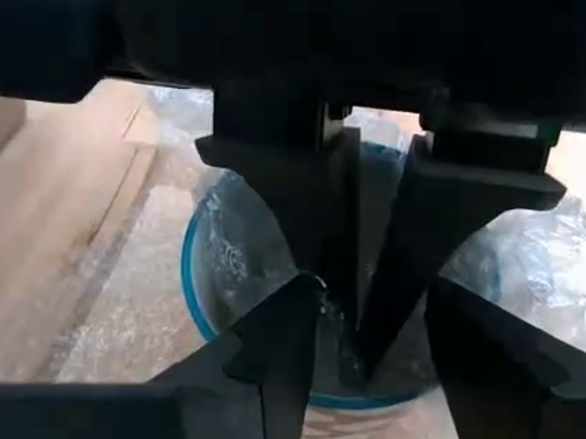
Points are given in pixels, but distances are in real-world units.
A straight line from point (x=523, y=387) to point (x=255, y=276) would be 76 millimetres long.
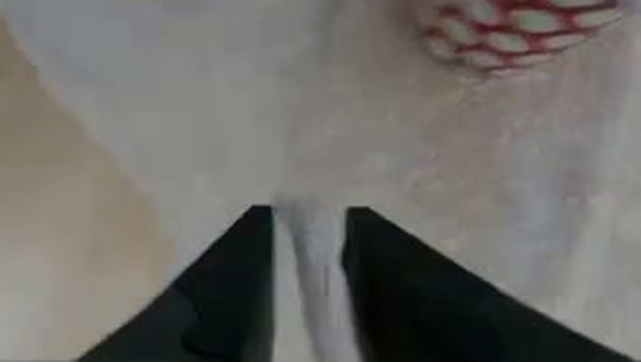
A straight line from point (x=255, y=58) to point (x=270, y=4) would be 23 millimetres long.
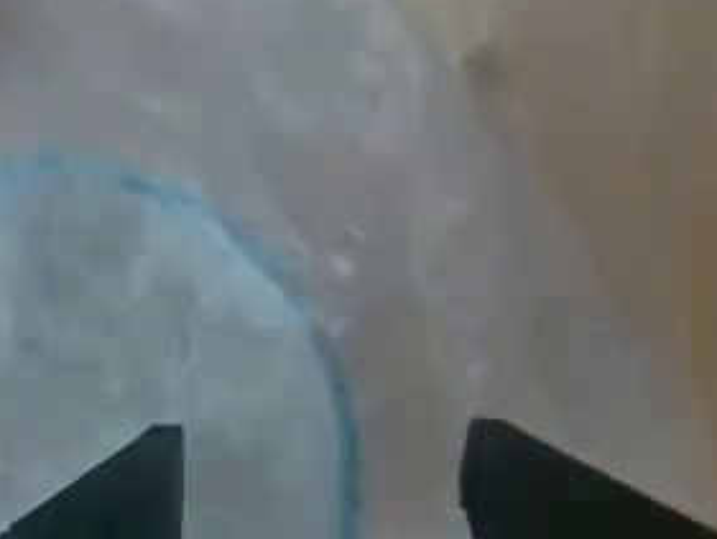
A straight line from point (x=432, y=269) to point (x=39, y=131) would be 112 millimetres long.
